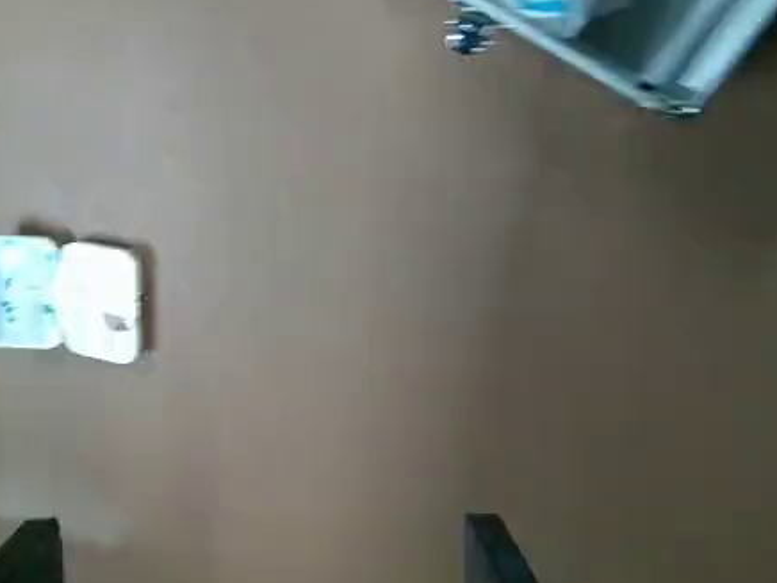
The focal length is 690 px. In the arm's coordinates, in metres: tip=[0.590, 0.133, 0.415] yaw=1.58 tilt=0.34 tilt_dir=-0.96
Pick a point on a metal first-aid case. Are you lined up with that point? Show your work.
Metal first-aid case: pixel (667, 50)
Going straight down, the gripper lands at: (448, 194)
Offset right in the picture ~ 0.137 m
Offset up in the picture ~ 0.104 m
Picture right, in the arm's axes = (cos(yaw), sin(yaw)) = (cos(1.58), sin(1.58)) = (-0.009, 1.000)
Picture up, in the arm's axes = (-sin(yaw), cos(yaw)) = (-1.000, -0.009)
Move = offset right * picture right + offset up * picture up = 0.137 * (-0.009, 1.000) + 0.104 * (-1.000, -0.009) = (-0.105, 0.136) m
Target = tip + move = (0.590, 0.133) + (-0.105, 0.136) = (0.485, 0.269) m
Distance to move = sqrt((-0.105)**2 + 0.136**2) = 0.172 m
Lined up (within 0.02 m)? 0.172 >= 0.02, so no
